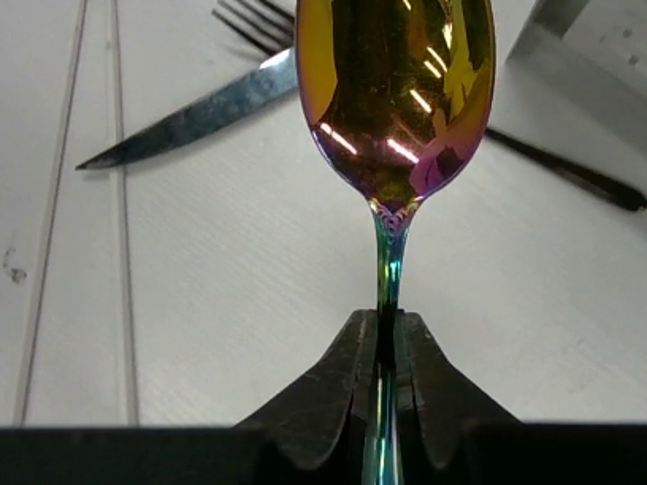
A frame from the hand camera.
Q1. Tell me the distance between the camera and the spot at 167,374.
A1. Approximately 28.5 cm

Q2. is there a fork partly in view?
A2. yes, near the top

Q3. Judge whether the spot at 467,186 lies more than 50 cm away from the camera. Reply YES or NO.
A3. NO

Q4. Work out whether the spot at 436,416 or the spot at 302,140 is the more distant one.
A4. The spot at 302,140

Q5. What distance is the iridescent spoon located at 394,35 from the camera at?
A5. Approximately 11.3 cm

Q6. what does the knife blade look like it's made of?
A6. metal

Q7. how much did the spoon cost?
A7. i can't tell the spoon's price from a photo.

